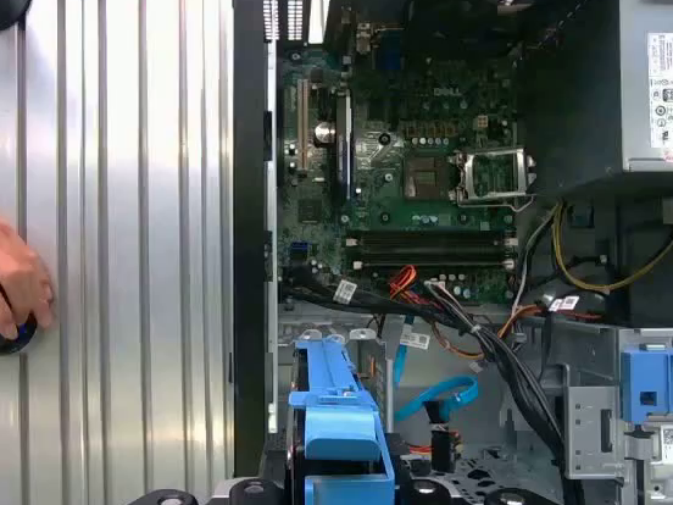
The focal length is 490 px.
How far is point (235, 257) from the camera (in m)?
0.300
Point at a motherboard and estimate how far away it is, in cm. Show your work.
Pixel: (382, 137)
Opposite edges: (390, 275), (404, 67)
Apparent span = sqrt((404 - 390)^2 + (275 - 67)^2) = 208 px
Actual span: about 20.2 cm
Distance = focal length * actual span / apparent span = 490 * 20.2 / 208 = 47.6 cm
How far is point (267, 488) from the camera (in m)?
0.113
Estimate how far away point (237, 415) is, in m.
0.298
